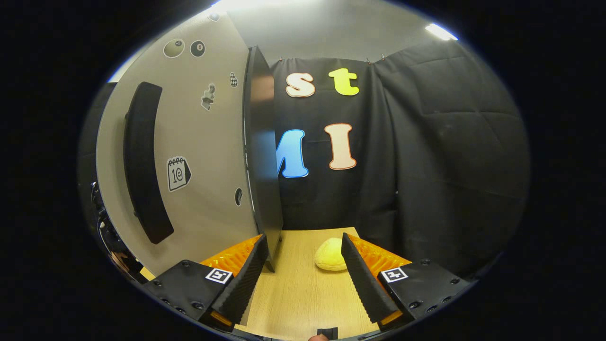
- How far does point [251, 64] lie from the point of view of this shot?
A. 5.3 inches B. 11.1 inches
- B.
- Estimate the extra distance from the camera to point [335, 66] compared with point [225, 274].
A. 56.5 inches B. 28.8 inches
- B.
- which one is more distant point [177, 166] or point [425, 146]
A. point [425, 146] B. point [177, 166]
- A.
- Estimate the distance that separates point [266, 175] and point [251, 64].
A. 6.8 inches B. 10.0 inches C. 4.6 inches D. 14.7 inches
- D.
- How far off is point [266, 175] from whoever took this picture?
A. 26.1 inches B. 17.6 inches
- B.
